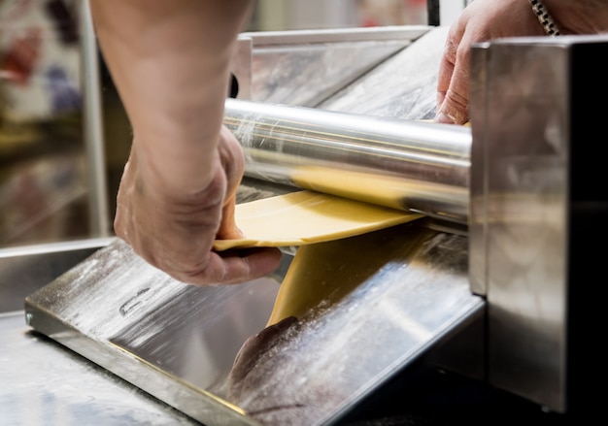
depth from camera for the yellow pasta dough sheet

103.7 centimeters.

